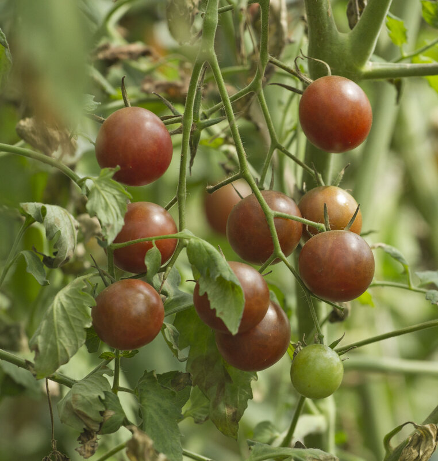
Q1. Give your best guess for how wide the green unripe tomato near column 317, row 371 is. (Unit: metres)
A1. 0.022 metres

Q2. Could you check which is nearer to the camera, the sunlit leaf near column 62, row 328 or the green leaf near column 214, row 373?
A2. The sunlit leaf

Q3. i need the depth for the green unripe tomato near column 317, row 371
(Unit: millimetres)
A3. 362 millimetres

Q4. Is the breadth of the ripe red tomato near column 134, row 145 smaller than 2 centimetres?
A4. No

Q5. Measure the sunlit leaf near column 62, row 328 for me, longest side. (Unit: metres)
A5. 0.043 metres

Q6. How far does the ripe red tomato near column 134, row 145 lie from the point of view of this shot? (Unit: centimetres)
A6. 36.1 centimetres

